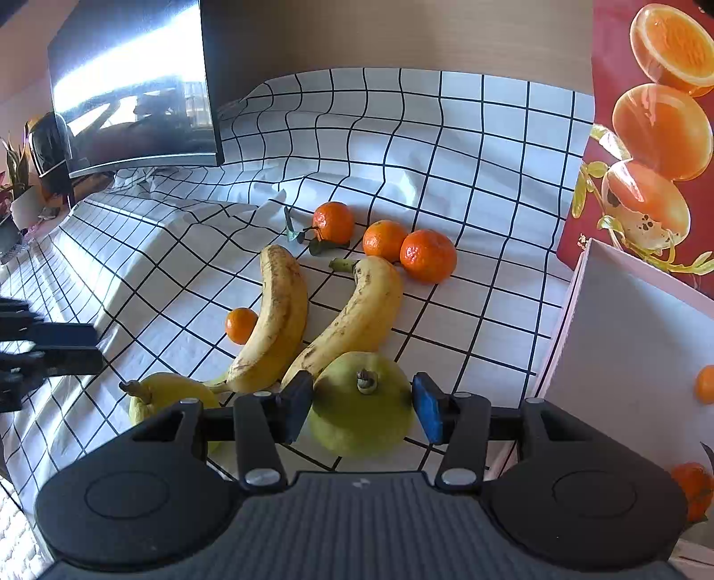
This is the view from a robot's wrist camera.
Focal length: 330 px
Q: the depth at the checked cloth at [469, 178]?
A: About 30.6 centimeters.
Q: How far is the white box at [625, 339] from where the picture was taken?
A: About 21.2 centimeters.
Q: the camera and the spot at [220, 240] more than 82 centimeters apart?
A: Nope.
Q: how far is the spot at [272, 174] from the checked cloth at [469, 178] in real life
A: About 24.5 centimeters.
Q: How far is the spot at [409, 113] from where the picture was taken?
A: About 33.7 centimeters.
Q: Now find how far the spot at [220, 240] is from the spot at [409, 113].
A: About 26.2 centimeters.
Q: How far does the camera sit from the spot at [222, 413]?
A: About 8.7 centimeters.
